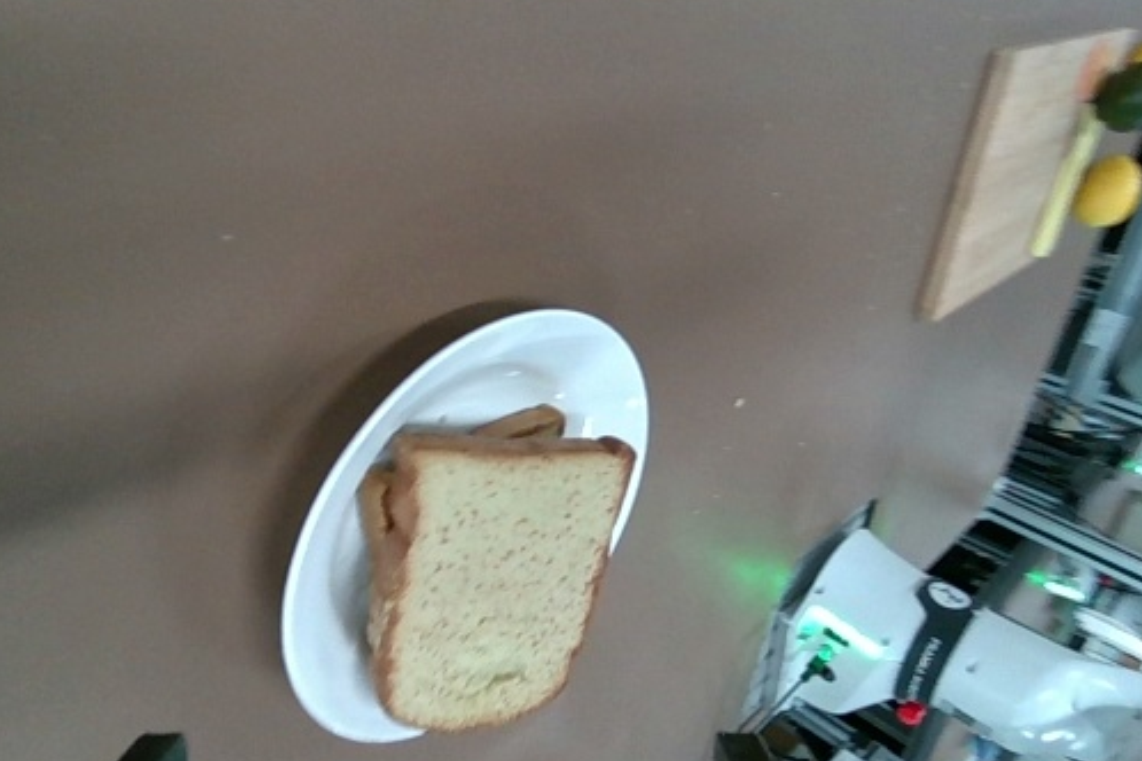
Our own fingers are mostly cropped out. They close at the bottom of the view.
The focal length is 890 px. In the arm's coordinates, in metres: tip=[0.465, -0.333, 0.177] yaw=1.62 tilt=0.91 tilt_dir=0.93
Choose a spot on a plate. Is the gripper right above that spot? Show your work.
Plate: at (560, 358)
Going straight down, the gripper lands at: (55, 382)
Offset right in the picture ≈ 0.204 m
Offset up in the picture ≈ -0.071 m (measured in the arm's xy plane; from this camera angle, the point appears above the landing spot)
Picture right, in the arm's axes = (cos(yaw), sin(yaw)) = (cos(1.62), sin(1.62)) = (-0.049, 0.999)
Picture up, in the arm's axes = (-sin(yaw), cos(yaw)) = (-0.999, -0.049)
Move = offset right * picture right + offset up * picture up = 0.204 * (-0.049, 0.999) + (-0.071) * (-0.999, -0.049) = (0.061, 0.207) m
New position = tip + move = (0.465, -0.333) + (0.061, 0.207) = (0.526, -0.126) m
Length of the move = sqrt(0.061^2 + 0.207^2) = 0.216 m
Lined up (within 0.02 m)? 0.216 >= 0.02, so no
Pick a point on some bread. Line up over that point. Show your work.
Bread: at (489, 530)
Going straight down, the gripper lands at: (55, 382)
Offset right in the picture ≈ 0.127 m
Offset up in the picture ≈ -0.109 m
Picture right, in the arm's axes = (cos(yaw), sin(yaw)) = (cos(1.62), sin(1.62)) = (-0.049, 0.999)
Picture up, in the arm's axes = (-sin(yaw), cos(yaw)) = (-0.999, -0.049)
Move = offset right * picture right + offset up * picture up = 0.127 * (-0.049, 0.999) + (-0.109) * (-0.999, -0.049) = (0.103, 0.132) m
New position = tip + move = (0.465, -0.333) + (0.103, 0.132) = (0.568, -0.201) m
Length of the move = sqrt(0.103^2 + 0.132^2) = 0.167 m
Already lined up (within 0.02 m)? 0.167 >= 0.02, so no
